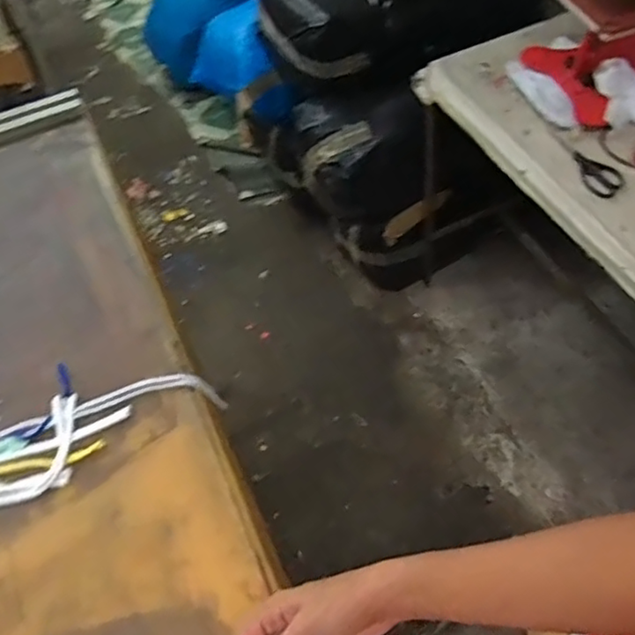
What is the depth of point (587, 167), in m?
1.10
